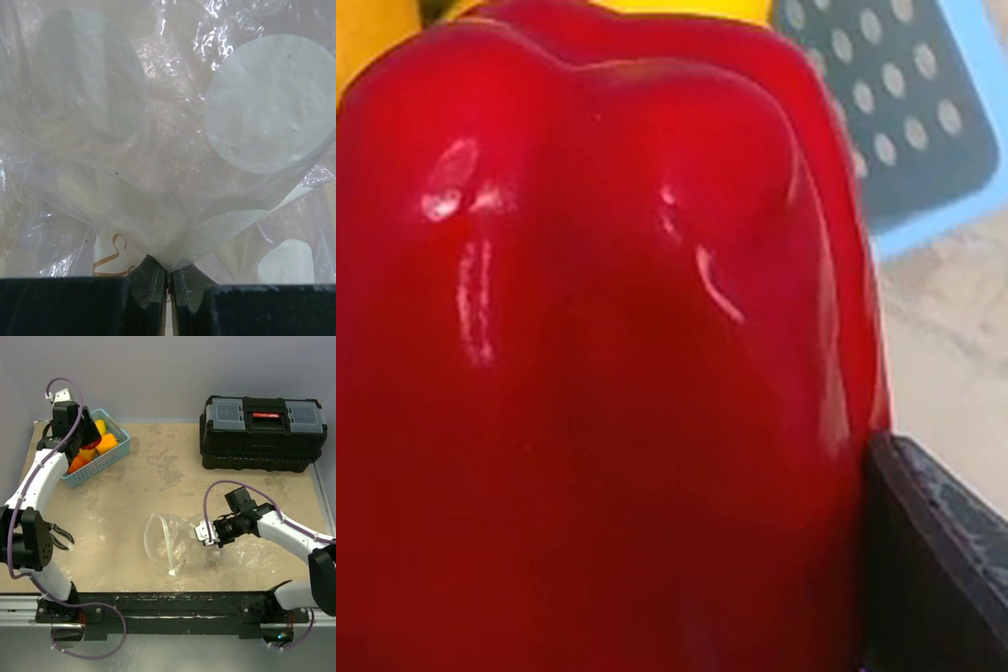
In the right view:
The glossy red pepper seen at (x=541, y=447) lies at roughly 11.7 cm from the camera.
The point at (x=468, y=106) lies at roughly 11.6 cm from the camera.
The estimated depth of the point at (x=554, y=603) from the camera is 12.1 cm.
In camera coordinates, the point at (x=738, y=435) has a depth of 11.8 cm.
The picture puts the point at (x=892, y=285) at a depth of 40.0 cm.
